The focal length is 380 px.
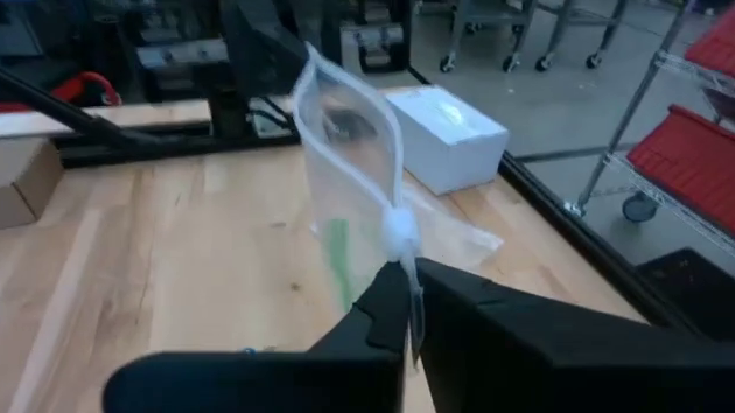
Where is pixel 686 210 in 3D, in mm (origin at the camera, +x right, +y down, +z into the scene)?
(961, 12, 1122)

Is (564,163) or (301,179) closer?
(301,179)

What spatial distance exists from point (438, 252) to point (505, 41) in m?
3.90

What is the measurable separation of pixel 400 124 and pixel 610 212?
5.166ft

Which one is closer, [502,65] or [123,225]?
[123,225]

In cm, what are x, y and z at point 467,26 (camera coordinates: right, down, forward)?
(102.0, -184.3, 384.2)

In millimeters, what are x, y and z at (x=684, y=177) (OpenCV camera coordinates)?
(954, -86, 1121)

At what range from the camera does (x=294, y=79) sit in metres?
0.20

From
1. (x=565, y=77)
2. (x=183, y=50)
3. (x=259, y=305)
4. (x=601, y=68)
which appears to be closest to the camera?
(x=183, y=50)

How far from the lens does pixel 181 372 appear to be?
0.04 m

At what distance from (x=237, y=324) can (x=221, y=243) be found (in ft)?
0.36

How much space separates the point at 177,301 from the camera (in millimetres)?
349

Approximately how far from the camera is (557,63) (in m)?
3.36

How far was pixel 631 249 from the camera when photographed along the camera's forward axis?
1.51m

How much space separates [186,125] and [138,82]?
0.37m

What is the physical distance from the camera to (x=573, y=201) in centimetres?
173.4

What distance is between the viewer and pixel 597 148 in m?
2.16

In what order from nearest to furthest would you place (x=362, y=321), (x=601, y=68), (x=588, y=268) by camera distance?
(x=362, y=321) → (x=588, y=268) → (x=601, y=68)

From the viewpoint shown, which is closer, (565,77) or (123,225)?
(123,225)

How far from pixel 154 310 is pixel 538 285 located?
14.78 inches

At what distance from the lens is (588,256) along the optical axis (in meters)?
0.42

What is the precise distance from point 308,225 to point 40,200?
0.30 meters

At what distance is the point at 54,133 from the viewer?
51.6 cm
